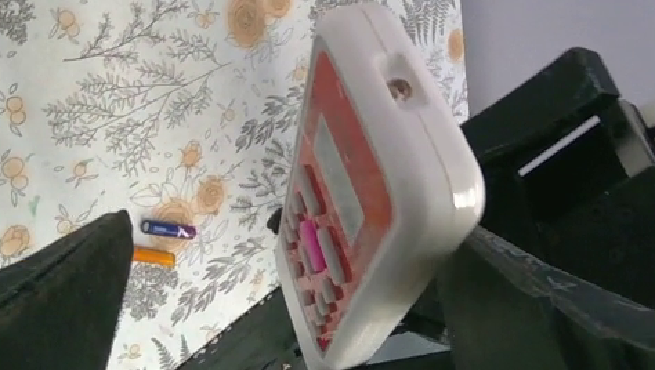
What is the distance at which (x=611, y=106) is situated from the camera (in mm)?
193

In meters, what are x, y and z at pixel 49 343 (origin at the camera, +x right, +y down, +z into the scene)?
(-0.044, 0.025, 0.092)

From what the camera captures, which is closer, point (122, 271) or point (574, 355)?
point (574, 355)

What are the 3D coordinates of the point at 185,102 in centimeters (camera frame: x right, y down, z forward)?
(-10.4, -6.0, 42.8)

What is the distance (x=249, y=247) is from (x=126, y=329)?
126mm

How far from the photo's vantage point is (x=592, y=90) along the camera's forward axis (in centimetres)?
18.7

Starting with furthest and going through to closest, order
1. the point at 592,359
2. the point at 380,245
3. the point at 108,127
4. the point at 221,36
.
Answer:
the point at 221,36 → the point at 108,127 → the point at 380,245 → the point at 592,359

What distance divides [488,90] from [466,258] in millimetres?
716

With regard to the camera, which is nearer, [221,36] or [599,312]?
[599,312]

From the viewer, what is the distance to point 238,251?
49.2cm

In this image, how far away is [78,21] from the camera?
0.352m

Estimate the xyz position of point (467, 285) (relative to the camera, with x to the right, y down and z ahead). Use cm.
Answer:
(2.4, 1.7, 10.7)

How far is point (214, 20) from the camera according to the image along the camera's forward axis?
43.7 cm

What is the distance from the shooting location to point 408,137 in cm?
11.4

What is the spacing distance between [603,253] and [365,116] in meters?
0.107

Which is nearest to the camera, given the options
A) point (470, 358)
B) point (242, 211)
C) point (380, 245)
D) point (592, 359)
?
point (592, 359)

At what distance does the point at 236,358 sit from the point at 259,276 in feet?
0.233

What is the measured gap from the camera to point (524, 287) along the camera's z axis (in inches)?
3.85

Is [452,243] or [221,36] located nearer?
[452,243]

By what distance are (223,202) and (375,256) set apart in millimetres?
353

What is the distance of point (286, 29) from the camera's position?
501mm

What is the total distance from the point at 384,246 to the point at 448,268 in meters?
0.014

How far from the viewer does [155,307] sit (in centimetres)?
43.3
